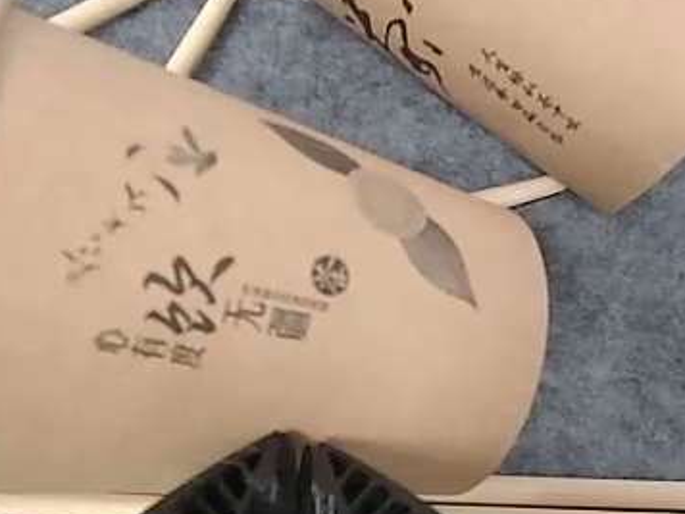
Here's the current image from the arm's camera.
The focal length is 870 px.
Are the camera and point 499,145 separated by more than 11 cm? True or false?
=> true
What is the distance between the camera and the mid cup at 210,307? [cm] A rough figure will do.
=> 11 cm
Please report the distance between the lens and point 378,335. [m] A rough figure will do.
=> 0.12 m
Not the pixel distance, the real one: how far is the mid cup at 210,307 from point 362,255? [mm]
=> 23 mm
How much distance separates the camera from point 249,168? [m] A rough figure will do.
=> 0.11 m
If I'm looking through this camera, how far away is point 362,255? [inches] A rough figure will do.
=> 5 in
